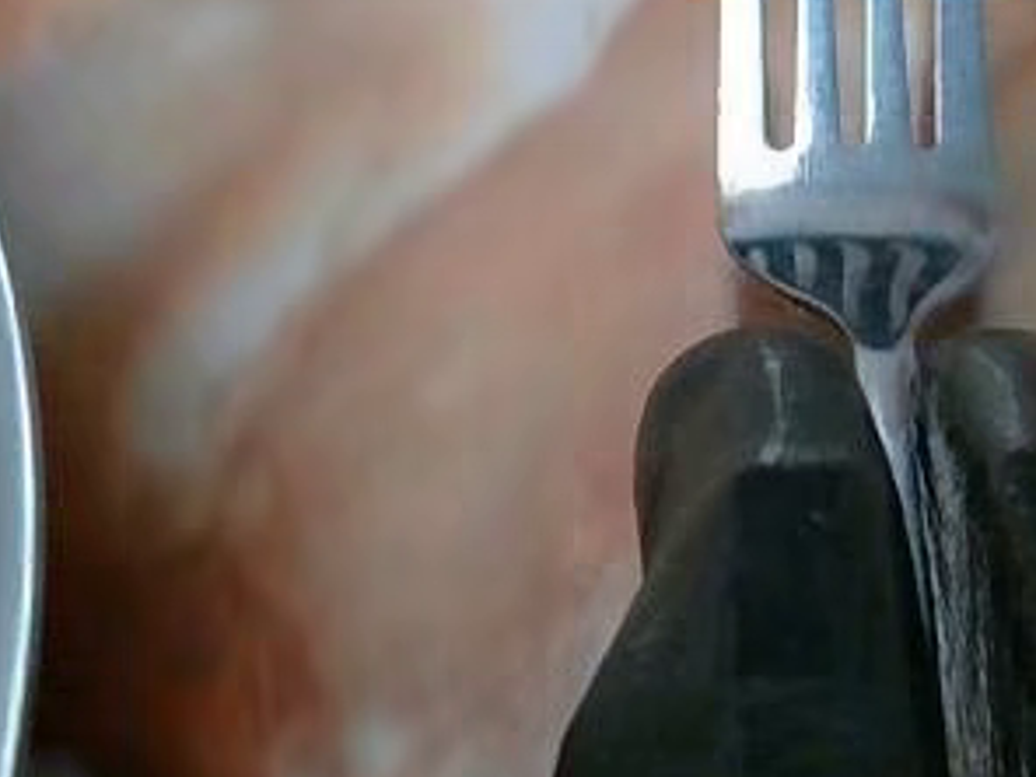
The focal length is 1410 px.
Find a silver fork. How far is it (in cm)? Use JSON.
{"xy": [876, 229], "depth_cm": 13.2}
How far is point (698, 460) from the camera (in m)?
0.088
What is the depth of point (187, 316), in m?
0.135
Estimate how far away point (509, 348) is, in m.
0.128
